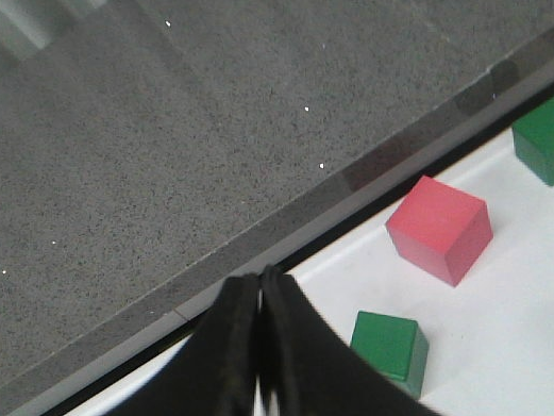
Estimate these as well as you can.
Operator: Looking at this photo, what's the depth of the point at (302, 280)? In centimeters, please.
Robot: 54.7
Operator: camera to the point at (154, 12) distance pls
In centimeters, please.
Robot: 82.5
Operator: Depth estimate for the point at (236, 188), please. In centimeters, please.
Robot: 52.2
Operator: Give the depth of the point at (96, 295) relative to the camera. In centimeters, please.
Robot: 52.2
Operator: Pick the farther one: the point at (86, 372) or the point at (484, 286).
Robot: point at (86, 372)
Operator: So how far away from us is the point at (150, 60) in this picture? In centimeters, please.
Robot: 74.4
